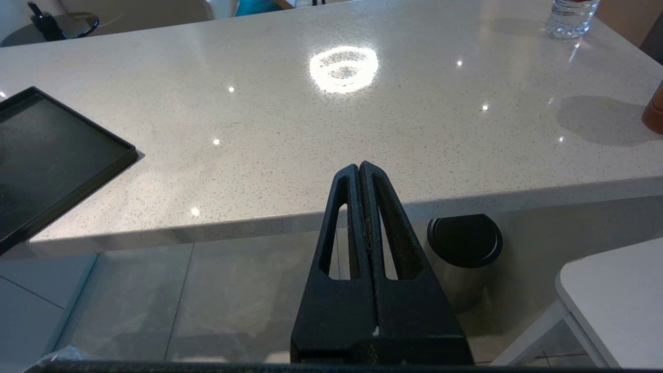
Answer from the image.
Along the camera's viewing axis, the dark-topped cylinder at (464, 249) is 89 cm out.
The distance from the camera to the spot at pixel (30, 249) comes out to 39 cm.
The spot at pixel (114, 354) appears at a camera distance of 109 cm.
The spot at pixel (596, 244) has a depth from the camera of 60 cm.
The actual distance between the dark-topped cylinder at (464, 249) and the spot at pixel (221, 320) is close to 82 cm.
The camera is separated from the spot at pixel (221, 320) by 113 cm.
